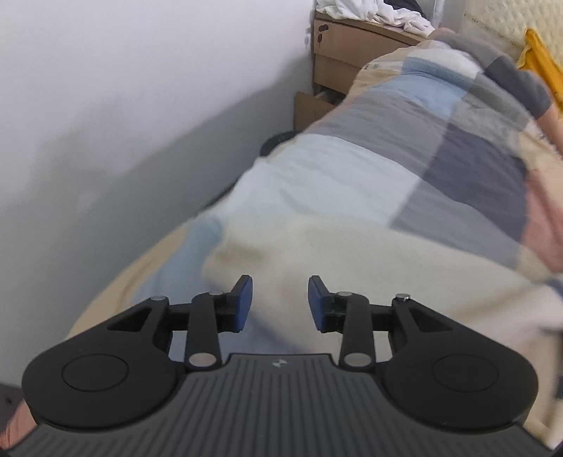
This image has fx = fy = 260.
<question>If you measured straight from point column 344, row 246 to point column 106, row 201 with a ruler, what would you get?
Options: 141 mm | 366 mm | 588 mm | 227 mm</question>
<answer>588 mm</answer>
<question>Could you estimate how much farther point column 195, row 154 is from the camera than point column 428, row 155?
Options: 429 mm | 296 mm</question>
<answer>429 mm</answer>
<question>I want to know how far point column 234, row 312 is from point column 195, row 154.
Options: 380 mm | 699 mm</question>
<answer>699 mm</answer>
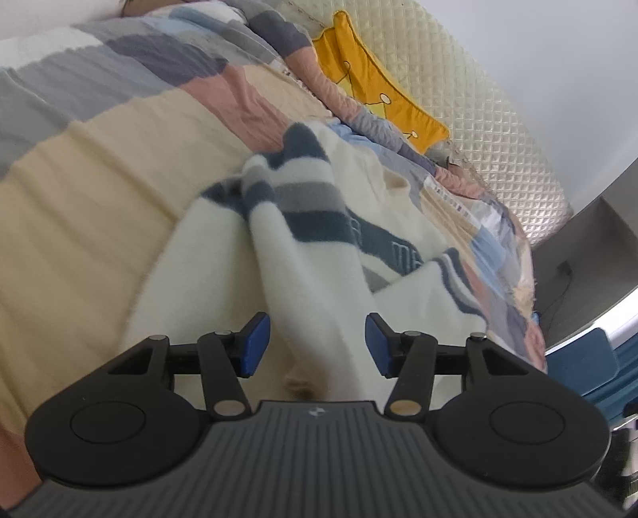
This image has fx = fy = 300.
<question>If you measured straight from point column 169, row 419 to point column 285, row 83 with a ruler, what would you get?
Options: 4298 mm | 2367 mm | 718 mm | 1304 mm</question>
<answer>718 mm</answer>
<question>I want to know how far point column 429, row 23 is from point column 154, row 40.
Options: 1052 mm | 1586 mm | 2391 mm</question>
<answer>1052 mm</answer>
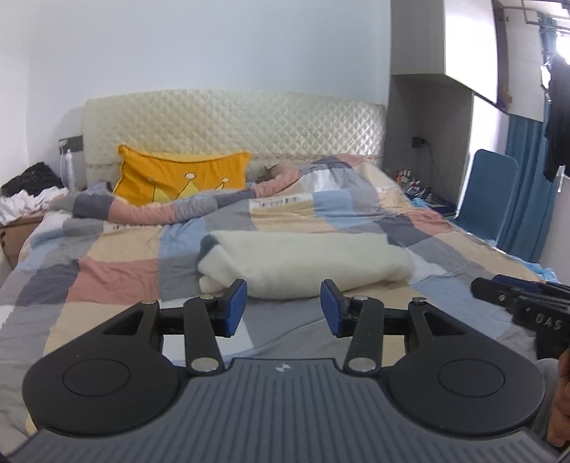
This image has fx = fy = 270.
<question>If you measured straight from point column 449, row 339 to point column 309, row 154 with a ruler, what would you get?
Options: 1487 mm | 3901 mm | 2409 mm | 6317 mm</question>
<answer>1487 mm</answer>
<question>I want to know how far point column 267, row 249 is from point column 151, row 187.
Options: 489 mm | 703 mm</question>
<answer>703 mm</answer>
